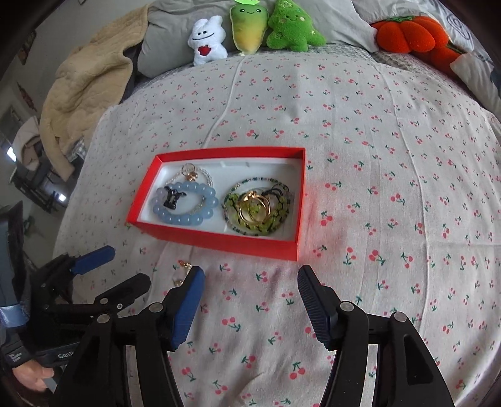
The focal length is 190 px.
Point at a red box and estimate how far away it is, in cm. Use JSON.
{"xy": [272, 248], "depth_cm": 15.2}
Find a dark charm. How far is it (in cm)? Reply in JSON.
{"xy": [173, 195], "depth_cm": 18.8}
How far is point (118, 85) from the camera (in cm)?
50.5
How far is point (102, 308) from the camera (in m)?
0.10
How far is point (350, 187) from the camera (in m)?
0.19
